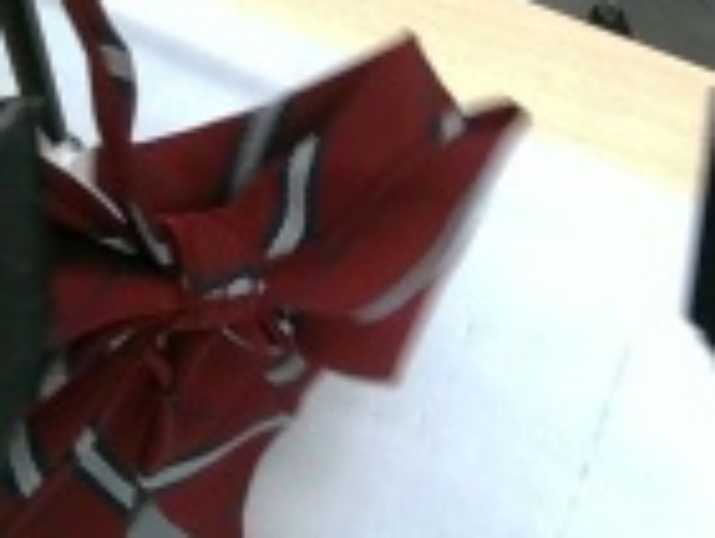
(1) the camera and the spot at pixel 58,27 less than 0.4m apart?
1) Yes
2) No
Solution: 1) Yes
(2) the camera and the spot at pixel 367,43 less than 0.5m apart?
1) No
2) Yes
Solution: 2) Yes
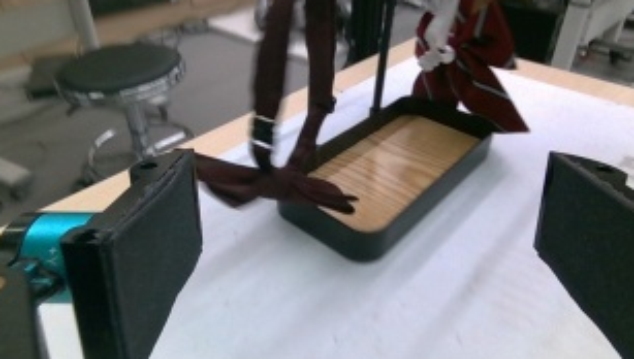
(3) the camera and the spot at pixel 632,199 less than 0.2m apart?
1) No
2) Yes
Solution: 2) Yes
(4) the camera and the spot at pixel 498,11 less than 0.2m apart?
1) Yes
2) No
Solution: 2) No
